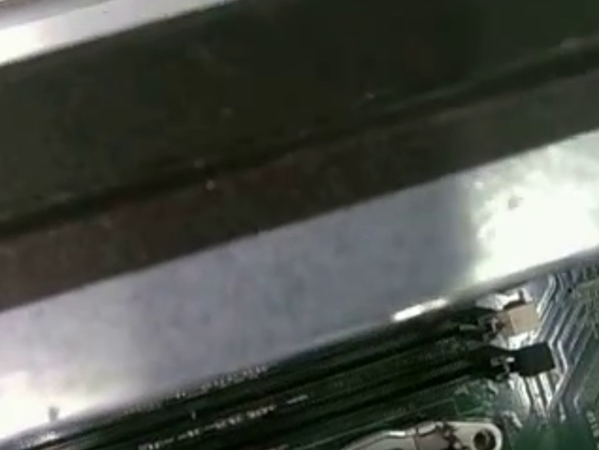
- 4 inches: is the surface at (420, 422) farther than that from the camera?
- Yes.
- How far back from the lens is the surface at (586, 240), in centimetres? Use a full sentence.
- From the viewpoint of this photo, the surface at (586, 240) is 4.2 centimetres away.
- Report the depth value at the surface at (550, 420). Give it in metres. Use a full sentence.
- Seen from the camera, the surface at (550, 420) lies at a depth of 0.194 metres.
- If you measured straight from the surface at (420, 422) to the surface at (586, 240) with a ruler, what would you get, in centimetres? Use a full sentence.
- Measured in 3D, the distance from the surface at (420, 422) to the surface at (586, 240) is 15.5 centimetres.
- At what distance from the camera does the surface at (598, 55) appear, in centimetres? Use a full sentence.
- The range from the camera to the surface at (598, 55) is 4.2 centimetres.
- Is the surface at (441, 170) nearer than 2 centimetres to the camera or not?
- No.
